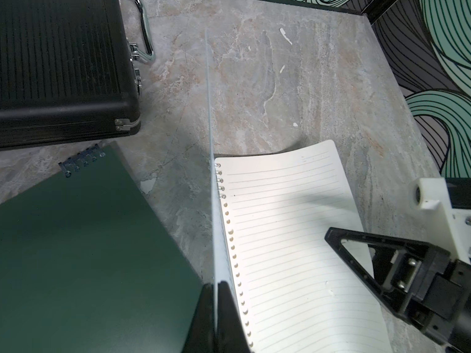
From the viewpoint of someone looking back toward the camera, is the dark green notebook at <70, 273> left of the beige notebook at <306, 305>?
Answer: no
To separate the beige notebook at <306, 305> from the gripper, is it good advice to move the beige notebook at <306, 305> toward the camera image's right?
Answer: yes
